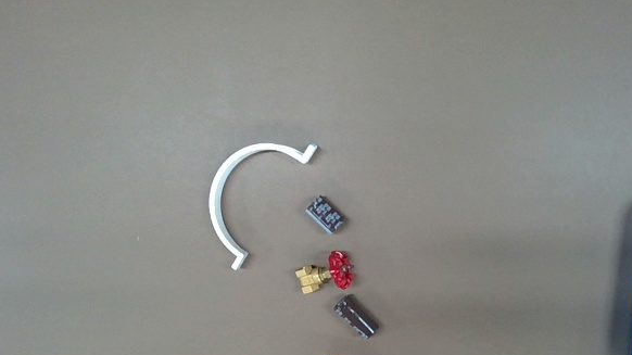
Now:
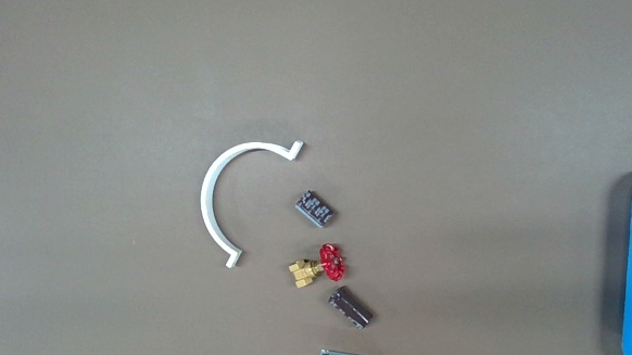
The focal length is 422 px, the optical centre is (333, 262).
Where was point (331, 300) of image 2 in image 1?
[337, 308]
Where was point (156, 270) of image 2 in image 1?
[160, 269]
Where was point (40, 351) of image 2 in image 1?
[35, 345]
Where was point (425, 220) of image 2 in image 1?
[437, 232]
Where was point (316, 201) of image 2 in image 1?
[327, 206]
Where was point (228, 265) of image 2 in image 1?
[234, 267]
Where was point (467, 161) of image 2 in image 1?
[483, 174]
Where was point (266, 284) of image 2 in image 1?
[271, 289]
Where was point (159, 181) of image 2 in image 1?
[167, 178]
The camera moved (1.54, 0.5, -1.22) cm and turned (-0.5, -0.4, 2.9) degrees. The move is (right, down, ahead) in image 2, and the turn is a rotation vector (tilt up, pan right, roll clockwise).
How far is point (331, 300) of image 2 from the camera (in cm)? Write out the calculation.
Same point in image 1: (337, 308)
Lens distortion: small
Corrected for the turn = (337, 308) rotated by (0.5, 0.4, -2.9) degrees = (342, 304)
Parallax in x = 342 − 331 = 11 px
Pixels from centre = 342 − 333 = 9 px
Depth = (focal length × move right − pixels from centre × move ahead) / parallax = (422 × 1.54 − 9 × (-1.22)) / 11 = (649.88 − (-10.98)) / 11 = 660.86 / 11 = 60.1 cm
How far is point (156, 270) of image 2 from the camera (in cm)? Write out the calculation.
Same point in image 1: (160, 269)
Lens distortion: small
Corrected for the turn = (160, 269) rotated by (0.5, 0.4, -2.9) degrees = (164, 274)
Parallax in x = 164 − 156 = 8 px, too small to triangulate
Estimated depth ≈ 62.6 cm
